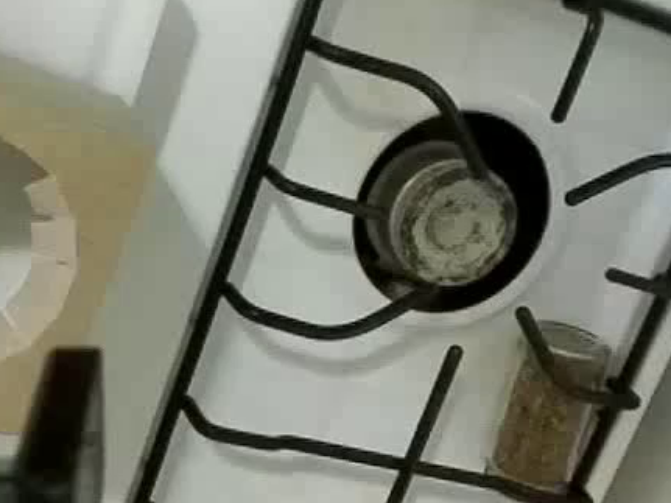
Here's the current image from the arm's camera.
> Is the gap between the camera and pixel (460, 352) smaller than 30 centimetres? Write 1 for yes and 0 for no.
0
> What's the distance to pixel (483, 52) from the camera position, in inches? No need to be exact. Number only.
20
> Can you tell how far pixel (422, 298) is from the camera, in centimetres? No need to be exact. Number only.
54
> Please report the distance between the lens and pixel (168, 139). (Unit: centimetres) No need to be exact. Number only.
48
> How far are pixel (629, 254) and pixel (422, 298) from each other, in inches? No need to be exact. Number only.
4
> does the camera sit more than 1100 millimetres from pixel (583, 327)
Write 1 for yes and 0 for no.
0
